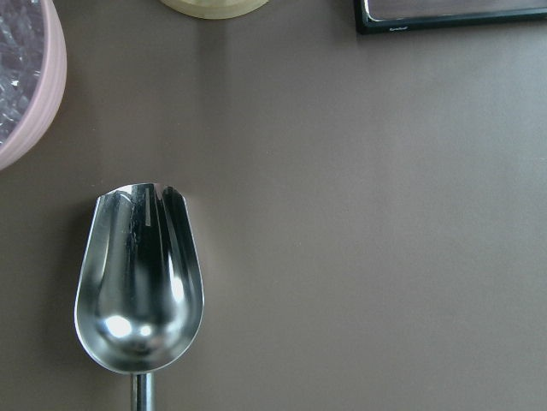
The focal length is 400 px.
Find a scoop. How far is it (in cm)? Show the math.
Location: (139, 295)
Edges: (126, 373), (161, 184)
Span in the image = sqrt((161 - 126)^2 + (373 - 184)^2) = 192 px
Actual span: about 14.9 cm
Distance = focal length * actual span / span in the image = 400 * 14.9 / 192 = 31.0 cm
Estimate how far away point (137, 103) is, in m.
0.337
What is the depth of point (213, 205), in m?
0.343
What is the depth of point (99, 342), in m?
0.301
